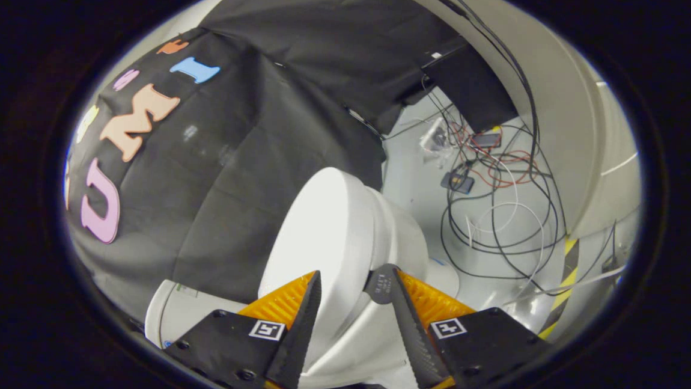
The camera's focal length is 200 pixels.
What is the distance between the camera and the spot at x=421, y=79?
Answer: Looks like 0.782 m.
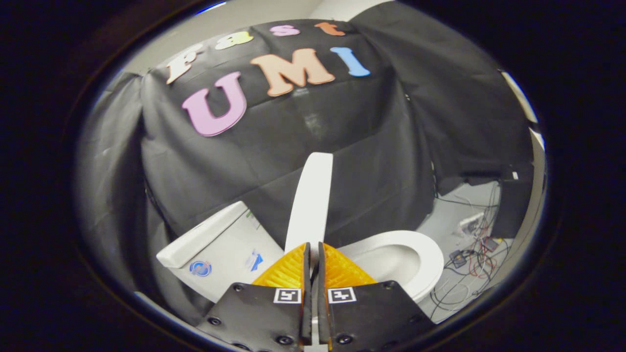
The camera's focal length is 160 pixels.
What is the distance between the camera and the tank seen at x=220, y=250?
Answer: Looks like 0.262 m.
